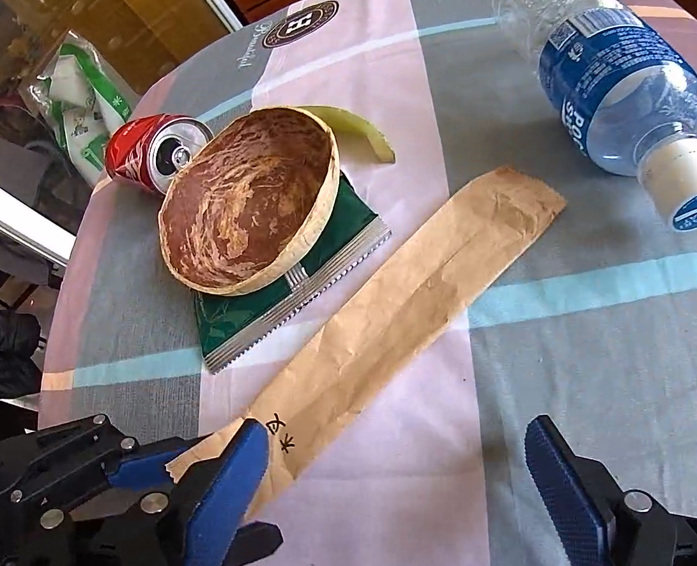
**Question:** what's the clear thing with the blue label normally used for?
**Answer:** it's normally used to hold a drink.

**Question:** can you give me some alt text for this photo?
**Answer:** a robot gripper reaches over a checked tablecloth scattered with packaging, a bowl and drink containers.

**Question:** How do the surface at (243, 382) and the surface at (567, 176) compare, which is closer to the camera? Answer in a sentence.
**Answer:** Comparing the surface at (243, 382) and the surface at (567, 176), the smaller distance from the camera belongs to the surface at (567, 176).

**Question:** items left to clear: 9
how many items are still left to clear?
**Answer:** there are 9 items left to clear.

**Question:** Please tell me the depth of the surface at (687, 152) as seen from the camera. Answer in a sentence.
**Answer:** The camera depth at the surface at (687, 152) is 8.7 centimetres.

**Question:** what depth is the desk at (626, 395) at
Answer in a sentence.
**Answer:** Relative to the camera, the desk at (626, 395) sits at a depth of 10.6 centimetres.

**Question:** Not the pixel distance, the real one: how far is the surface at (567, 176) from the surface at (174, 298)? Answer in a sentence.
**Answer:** Measured in 3D, the distance from the surface at (567, 176) to the surface at (174, 298) is 21.9 centimetres.

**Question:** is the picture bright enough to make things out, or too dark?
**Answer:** bright enough

